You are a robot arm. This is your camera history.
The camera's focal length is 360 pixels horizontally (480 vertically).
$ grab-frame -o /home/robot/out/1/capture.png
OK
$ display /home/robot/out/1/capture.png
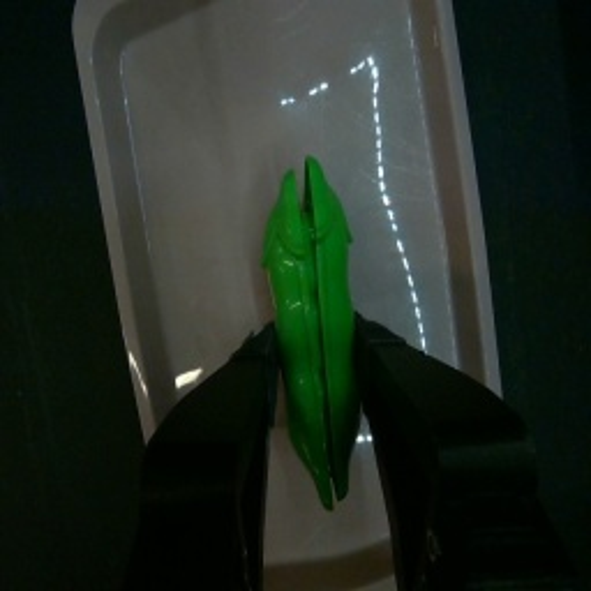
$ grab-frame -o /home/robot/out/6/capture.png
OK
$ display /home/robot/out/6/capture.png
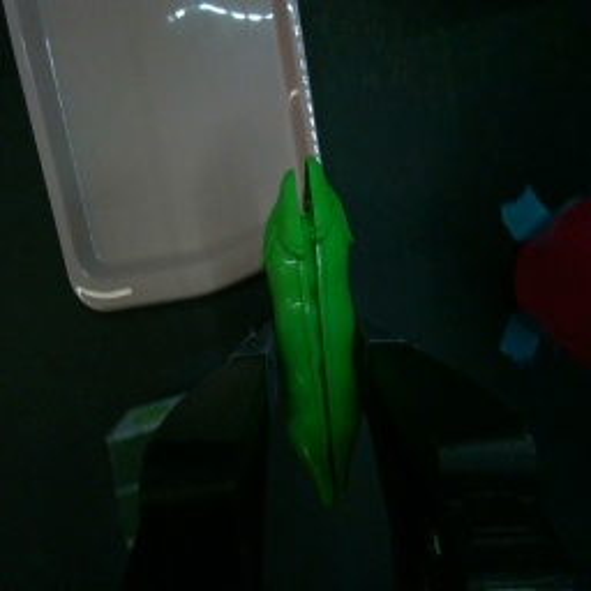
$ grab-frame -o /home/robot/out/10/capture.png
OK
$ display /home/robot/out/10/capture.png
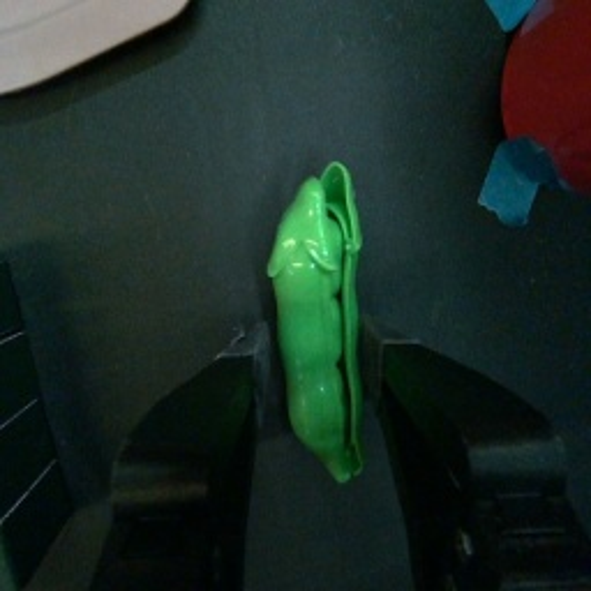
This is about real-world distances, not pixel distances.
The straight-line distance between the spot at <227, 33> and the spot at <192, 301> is 8 cm.
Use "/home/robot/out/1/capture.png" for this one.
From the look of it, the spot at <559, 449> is 16 cm from the camera.
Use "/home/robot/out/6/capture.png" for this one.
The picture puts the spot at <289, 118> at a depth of 20 cm.
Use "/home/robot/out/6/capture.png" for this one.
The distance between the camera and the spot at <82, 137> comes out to 19 cm.
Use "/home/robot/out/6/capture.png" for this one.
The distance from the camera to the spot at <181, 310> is 22 cm.
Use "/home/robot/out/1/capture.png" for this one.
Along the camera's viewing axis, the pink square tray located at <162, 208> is 15 cm out.
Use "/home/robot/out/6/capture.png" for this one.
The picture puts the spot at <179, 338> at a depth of 22 cm.
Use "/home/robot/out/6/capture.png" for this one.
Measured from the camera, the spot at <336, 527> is 24 cm away.
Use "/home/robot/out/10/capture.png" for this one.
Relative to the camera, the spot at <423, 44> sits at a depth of 15 cm.
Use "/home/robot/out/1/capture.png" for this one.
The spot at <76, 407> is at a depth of 16 cm.
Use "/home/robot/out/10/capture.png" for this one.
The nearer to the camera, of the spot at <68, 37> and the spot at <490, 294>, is the spot at <68, 37>.
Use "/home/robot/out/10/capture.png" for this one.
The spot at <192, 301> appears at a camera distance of 16 cm.
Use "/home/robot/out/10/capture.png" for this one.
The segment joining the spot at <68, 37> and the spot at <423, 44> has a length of 14 cm.
